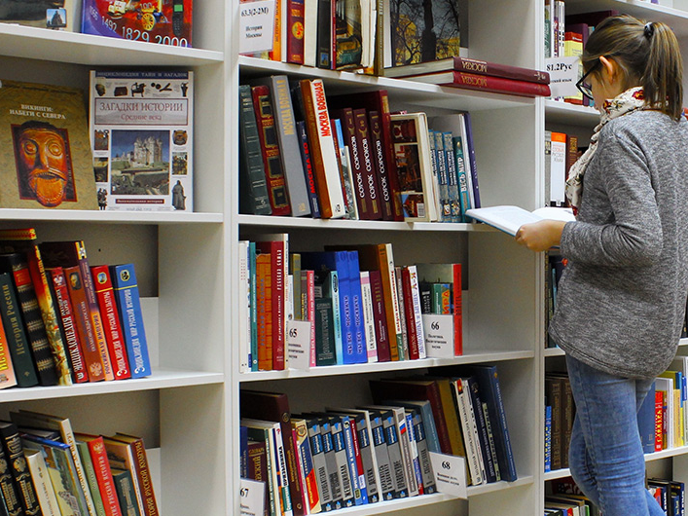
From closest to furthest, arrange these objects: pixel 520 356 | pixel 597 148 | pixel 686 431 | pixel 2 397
pixel 2 397, pixel 597 148, pixel 520 356, pixel 686 431

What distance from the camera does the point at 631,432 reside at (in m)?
1.93

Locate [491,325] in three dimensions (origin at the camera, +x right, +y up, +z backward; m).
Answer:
(0.40, -0.18, -2.55)

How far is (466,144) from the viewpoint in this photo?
91.3 inches

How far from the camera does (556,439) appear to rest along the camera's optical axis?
252cm

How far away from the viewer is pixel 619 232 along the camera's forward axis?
183 centimetres

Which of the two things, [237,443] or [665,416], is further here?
[665,416]

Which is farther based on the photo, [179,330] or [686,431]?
[686,431]

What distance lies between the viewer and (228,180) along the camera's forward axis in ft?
6.28

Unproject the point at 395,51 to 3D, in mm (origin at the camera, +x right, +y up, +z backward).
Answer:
(133, 532, -2434)

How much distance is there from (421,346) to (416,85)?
614 millimetres

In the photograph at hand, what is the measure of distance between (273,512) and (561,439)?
35.9 inches

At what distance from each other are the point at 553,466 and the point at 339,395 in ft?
2.00

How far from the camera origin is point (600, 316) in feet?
6.34

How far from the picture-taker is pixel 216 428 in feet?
6.39

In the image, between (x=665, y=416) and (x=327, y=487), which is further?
(x=665, y=416)

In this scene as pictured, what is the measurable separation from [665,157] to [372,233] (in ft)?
2.78

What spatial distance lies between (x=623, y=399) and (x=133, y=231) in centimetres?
110

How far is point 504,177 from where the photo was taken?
2.48 metres

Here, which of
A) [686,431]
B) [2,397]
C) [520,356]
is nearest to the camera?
[2,397]

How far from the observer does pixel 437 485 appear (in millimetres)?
2225

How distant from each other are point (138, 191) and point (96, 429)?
0.53 m

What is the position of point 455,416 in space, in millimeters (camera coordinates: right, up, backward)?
(274, -387, -2308)
